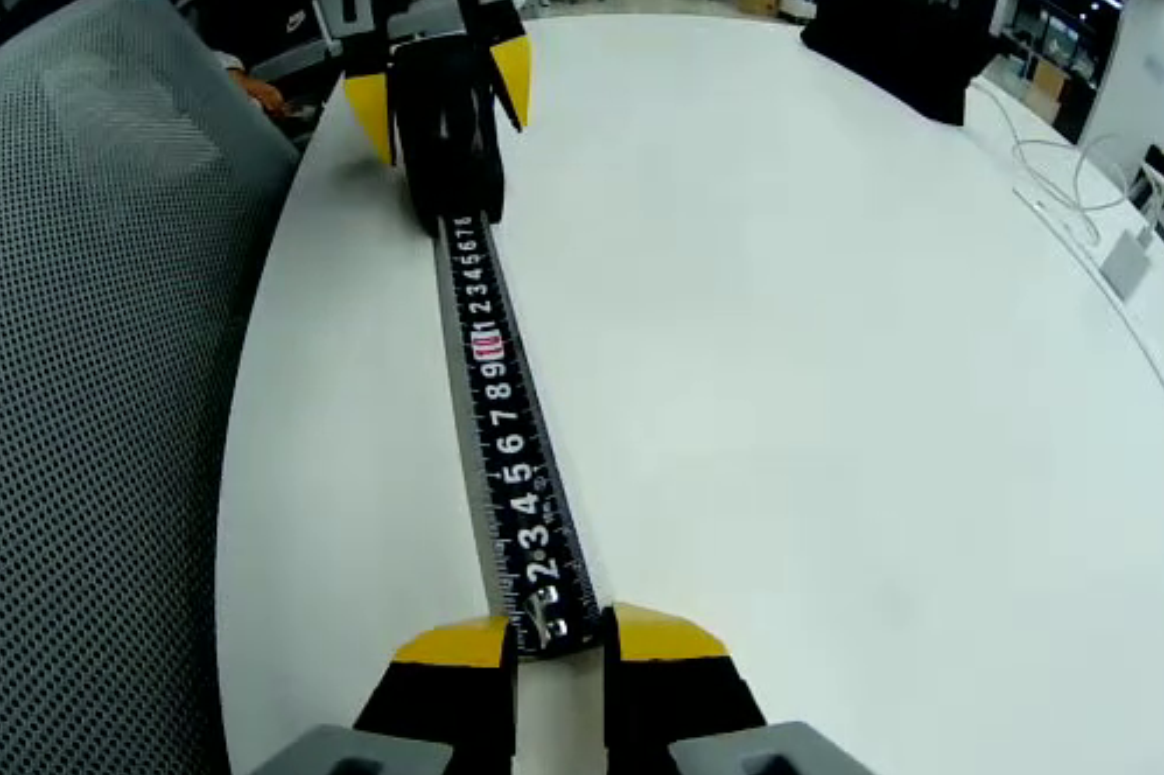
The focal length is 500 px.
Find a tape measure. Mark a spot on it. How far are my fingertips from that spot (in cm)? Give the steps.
Where the fingertips would meet: pixel (559, 608), depth ≈ 12.5 cm
Tape measure: pixel (519, 507), depth ≈ 13.8 cm
Ahead = object depth - fingertip depth = 13.8 - 12.5 = 1.3 cm
Right of the fingertips ≈ -1.1 cm
Down from the fingertips ≈ -2.6 cm
Distance = √(ahead² + right² + down²) = √(1.3² + (-1.1)² + (-2.6)²) = 3.1 cm
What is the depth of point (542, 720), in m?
0.111
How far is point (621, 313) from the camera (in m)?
0.193
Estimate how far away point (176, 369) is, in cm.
17.8
